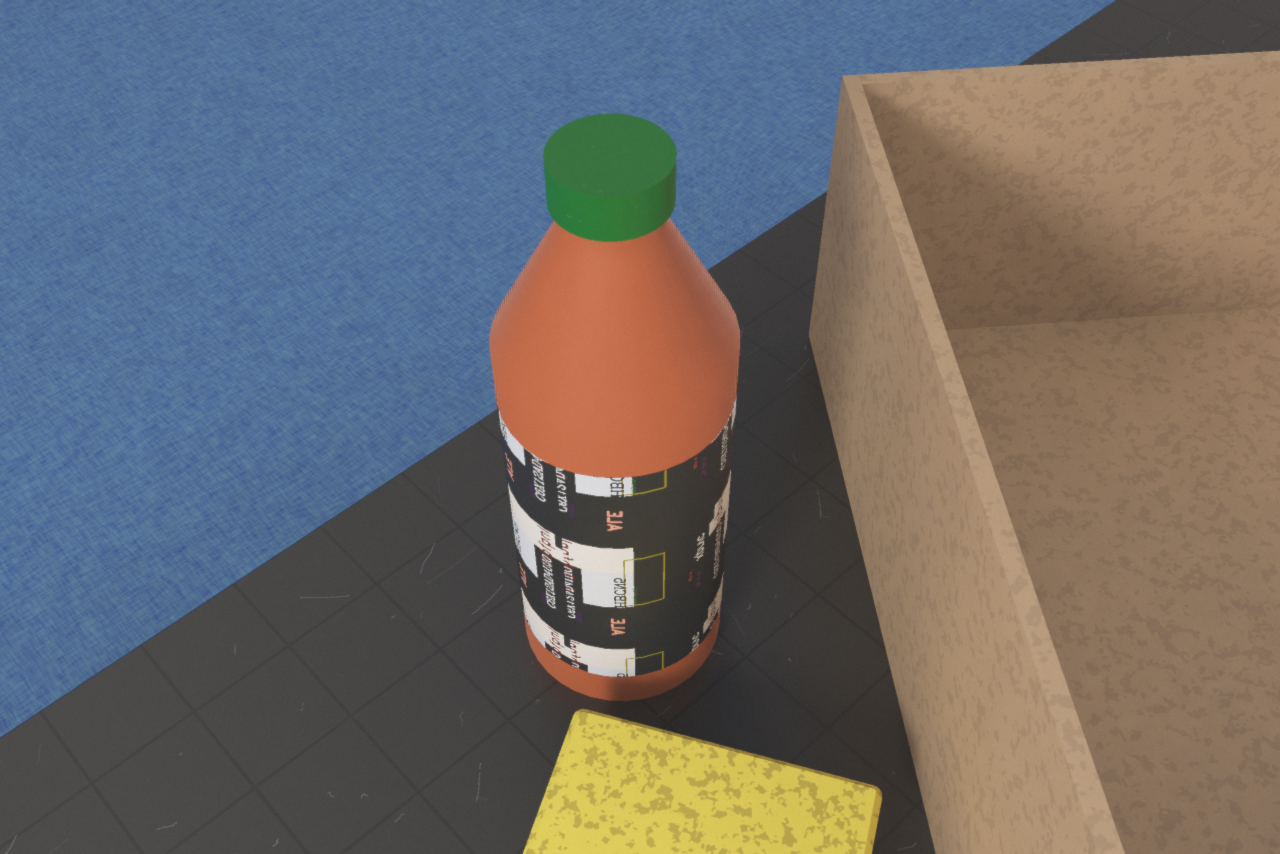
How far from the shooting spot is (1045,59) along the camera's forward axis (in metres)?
0.647

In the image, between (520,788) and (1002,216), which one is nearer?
(520,788)

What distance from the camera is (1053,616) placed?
0.434m

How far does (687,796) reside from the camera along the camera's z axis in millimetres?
368

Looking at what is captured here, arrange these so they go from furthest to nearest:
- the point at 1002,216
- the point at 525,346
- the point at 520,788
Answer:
the point at 1002,216 → the point at 520,788 → the point at 525,346

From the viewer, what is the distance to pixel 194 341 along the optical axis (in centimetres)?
145.2

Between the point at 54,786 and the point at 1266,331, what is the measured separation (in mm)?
463

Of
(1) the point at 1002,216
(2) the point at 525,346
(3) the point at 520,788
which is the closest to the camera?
(2) the point at 525,346

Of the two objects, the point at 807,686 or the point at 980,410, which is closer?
the point at 807,686

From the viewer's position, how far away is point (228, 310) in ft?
4.869

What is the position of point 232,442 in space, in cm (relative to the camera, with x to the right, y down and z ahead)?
(-41.8, 1.6, 135.7)

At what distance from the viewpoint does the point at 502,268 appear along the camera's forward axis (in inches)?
60.15

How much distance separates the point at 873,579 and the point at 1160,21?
39.0cm

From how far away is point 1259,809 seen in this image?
15.33 inches

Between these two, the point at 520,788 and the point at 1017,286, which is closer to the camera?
the point at 520,788

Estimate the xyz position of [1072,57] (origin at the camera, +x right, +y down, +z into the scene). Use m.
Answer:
(0.212, -0.181, 0.648)

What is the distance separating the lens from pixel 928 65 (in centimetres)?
179.0

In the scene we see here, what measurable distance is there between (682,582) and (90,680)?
19.7 centimetres

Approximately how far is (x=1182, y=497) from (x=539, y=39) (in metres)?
1.517

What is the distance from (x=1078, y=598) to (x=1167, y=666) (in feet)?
0.113

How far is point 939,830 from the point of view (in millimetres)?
378

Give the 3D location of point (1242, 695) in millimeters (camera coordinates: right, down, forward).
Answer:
(189, 84, 414)

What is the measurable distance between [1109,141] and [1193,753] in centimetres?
20.6
